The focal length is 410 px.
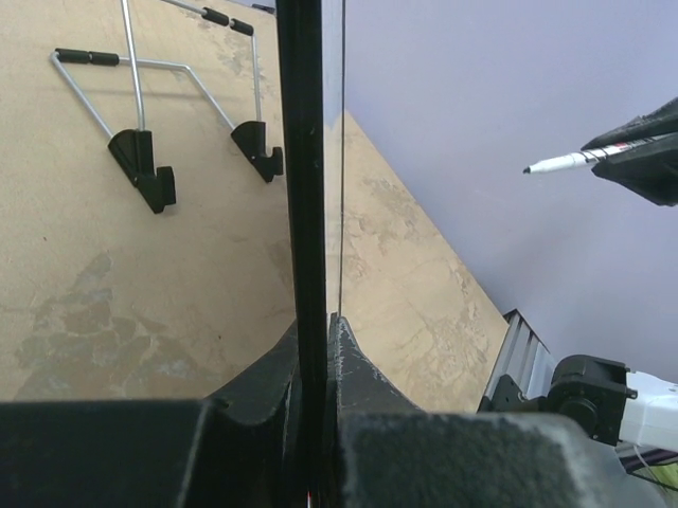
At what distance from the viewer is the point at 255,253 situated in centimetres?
39.9

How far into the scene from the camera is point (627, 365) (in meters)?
0.686

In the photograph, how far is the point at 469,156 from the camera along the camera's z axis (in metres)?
0.701

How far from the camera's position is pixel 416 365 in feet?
1.550

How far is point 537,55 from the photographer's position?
0.613 m

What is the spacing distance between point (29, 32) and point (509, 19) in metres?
0.607

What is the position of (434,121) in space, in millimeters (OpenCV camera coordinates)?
(154, -236, 711)

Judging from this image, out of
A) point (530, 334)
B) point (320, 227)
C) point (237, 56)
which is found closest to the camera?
point (320, 227)

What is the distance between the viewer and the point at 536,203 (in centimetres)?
67.5

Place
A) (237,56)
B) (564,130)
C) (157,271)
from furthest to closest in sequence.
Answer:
(564,130), (237,56), (157,271)

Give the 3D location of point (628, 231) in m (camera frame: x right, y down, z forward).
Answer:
(0.433, -0.040, 0.625)

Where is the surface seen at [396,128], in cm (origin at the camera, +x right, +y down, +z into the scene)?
(9.2, -23.3, 74.6)

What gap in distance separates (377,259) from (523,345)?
330 mm

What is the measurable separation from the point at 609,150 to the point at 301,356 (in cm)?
26.6

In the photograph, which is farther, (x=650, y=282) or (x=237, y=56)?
(x=650, y=282)

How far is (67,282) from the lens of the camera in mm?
269

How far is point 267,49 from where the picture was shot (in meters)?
0.660

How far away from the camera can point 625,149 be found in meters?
0.258

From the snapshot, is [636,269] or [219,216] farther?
[636,269]

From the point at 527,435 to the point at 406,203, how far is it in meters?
0.671

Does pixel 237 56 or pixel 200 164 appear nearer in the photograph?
pixel 200 164

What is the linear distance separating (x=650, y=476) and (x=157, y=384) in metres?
0.798

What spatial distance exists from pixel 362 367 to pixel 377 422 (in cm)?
5.8
